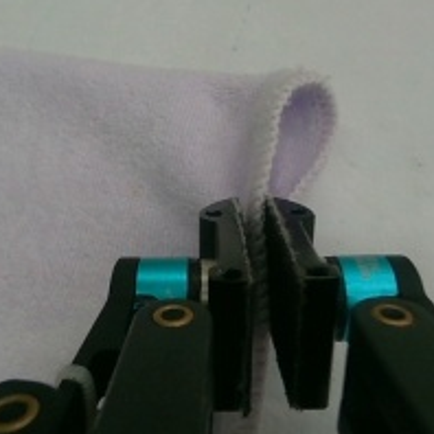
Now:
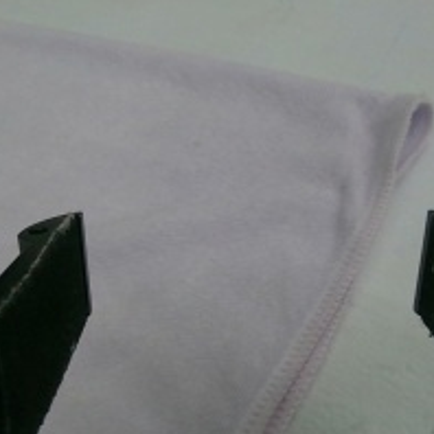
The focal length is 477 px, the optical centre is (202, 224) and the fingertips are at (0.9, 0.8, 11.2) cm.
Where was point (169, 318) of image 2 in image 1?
out of view
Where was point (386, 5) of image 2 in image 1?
out of view
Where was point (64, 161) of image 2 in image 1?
out of view
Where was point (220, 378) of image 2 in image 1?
out of view
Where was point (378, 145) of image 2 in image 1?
[246, 168]
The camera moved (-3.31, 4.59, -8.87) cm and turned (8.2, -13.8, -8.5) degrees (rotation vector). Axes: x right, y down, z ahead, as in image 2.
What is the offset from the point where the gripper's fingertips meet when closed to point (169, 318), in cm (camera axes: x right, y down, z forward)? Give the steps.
In image 1: out of view, so can't triangulate
Depth ≈ 17.5 cm
Right of the camera = (x − centre x) × depth / focal length = (169 − 202) × 17.5 / 477 = -1.2 cm
Down from the camera = (y − centre y) × depth / focal length = (318 − 224) × 17.5 / 477 = 3.4 cm
From the fingertips = (right, down, depth) − fingertips = (-1.2, 3.4, 17.5) − (0.9, 0.8, 11.2) = (-2.1, 2.6, 6.3) cm
Between the fingers? no
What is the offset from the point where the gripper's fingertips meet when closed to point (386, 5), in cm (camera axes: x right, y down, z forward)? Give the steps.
In image 1: out of view, so can't triangulate
Depth ≈ 29.2 cm
Right of the camera ≈ 11.4 cm
Down from the camera ≈ -13.6 cm
From the fingertips = (right, down, depth) − fingertips = (11.4, -13.6, 29.2) − (0.9, 0.8, 11.2) = (10.5, -14.4, 18.0) cm
Between the fingers? no
